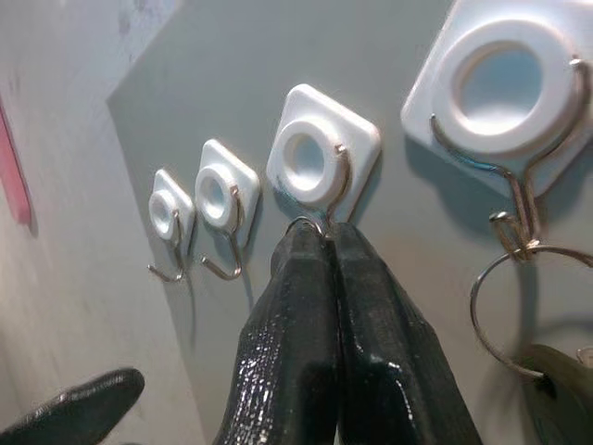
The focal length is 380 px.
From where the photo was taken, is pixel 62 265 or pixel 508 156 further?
pixel 62 265

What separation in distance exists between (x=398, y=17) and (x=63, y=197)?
40.7 cm

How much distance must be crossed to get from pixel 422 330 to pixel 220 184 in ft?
0.392

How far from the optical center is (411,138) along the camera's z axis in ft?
0.350

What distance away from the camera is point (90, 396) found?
0.553 ft

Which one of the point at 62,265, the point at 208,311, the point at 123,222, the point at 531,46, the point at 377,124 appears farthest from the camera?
the point at 62,265

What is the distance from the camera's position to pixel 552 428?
3.47 inches

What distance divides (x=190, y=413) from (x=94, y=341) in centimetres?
22.8

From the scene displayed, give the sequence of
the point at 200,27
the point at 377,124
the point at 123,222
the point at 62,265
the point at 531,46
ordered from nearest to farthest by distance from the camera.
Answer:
1. the point at 531,46
2. the point at 377,124
3. the point at 200,27
4. the point at 123,222
5. the point at 62,265

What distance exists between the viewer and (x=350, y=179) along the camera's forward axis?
12.0cm

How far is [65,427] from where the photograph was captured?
166mm

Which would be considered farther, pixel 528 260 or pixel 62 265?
pixel 62 265

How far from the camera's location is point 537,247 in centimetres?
8.9

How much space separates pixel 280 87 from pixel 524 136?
8.8 centimetres

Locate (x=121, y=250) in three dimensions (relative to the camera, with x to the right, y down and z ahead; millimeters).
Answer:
(-141, 26, 303)

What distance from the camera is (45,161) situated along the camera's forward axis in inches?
16.42

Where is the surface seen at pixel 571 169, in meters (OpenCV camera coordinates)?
(0.059, -0.011, 0.081)

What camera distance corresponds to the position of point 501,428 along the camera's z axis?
4.14 inches

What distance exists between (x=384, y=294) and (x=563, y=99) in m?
0.051

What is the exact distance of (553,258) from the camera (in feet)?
0.286

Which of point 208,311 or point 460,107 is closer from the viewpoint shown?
point 460,107

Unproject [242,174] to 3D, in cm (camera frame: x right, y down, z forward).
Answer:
(-2.3, -1.8, 16.0)
